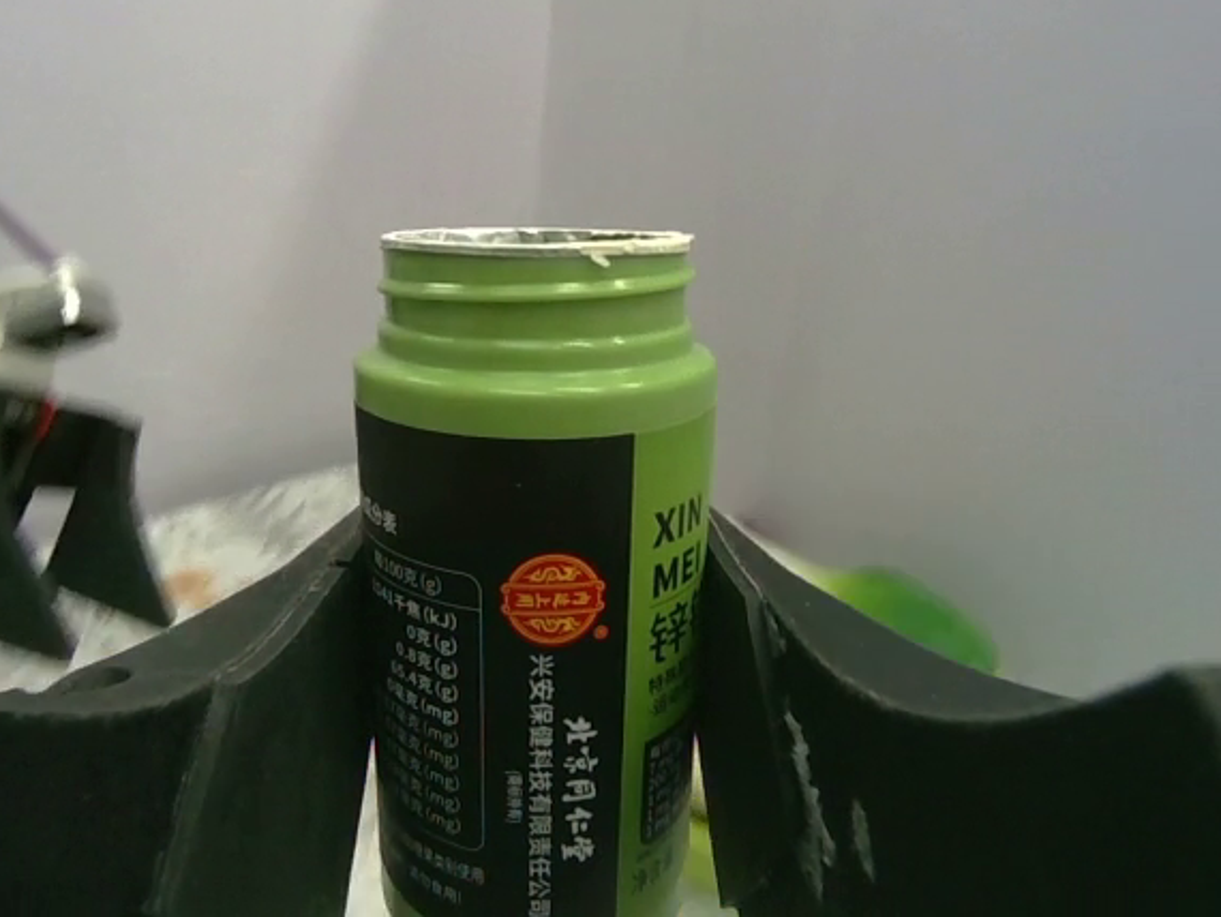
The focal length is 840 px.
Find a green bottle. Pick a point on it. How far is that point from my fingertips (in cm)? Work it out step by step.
Where the fingertips would meet: pixel (539, 520), depth ≈ 14.9 cm
Green bottle: pixel (538, 382), depth ≈ 9.2 cm
Ahead = object depth − fingertip depth = 9.2 − 14.9 = -5.7 cm
Right of the fingertips ≈ 0.0 cm
Down from the fingertips ≈ -2.2 cm
Distance = √(ahead² + right² + down²) = √((-5.7)² + 0.0² + (-2.2)²) = 6.1 cm
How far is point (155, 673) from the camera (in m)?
0.075
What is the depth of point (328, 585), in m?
0.103
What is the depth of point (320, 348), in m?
0.958
